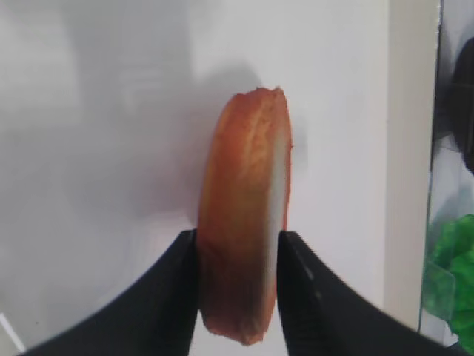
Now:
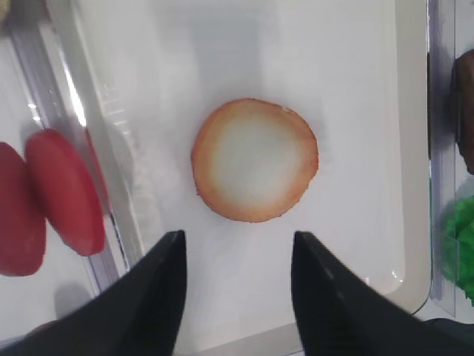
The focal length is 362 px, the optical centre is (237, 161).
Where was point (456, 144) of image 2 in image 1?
[461, 153]
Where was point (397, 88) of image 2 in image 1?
[393, 74]
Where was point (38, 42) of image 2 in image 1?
out of view
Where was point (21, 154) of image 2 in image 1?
out of view
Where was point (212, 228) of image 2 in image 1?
hidden
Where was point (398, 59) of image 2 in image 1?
[399, 31]
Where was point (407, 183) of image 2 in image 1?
[396, 204]
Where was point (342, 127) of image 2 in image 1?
[320, 132]
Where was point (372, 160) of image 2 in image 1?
[357, 177]
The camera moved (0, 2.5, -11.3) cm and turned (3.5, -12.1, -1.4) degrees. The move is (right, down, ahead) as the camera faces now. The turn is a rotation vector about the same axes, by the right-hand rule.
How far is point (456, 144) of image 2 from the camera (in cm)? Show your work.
Same point in image 1: (461, 153)
Lens distortion: small
With the camera's turn undone = (461, 153) rotated by (-3.5, 12.1, 1.4) degrees = (585, 183)
Disparity in x = 585 - 456 = 129 px
Pixels from centre = 585 - 237 = 348 px
Depth = (focal length · move right - pixels from centre · move ahead) / disparity = (362 · 0 - 348 · (-11.3)) / 129 = (0 - (-3932.4)) / 129 = 3932.4 / 129 = 30.5 cm
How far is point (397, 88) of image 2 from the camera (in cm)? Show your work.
Same point in image 1: (393, 74)
Lens distortion: small
With the camera's turn undone = (393, 74) rotated by (-3.5, 12.1, 1.4) degrees = (494, 93)
Disparity in x = 494 - 397 = 97 px
Pixels from centre = 494 - 237 = 257 px
Depth = (focal length · move right - pixels from centre · move ahead) / disparity = (362 · 0 - 257 · (-11.3)) / 97 = (0 - (-2904.1)) / 97 = 2904.1 / 97 = 29.9 cm
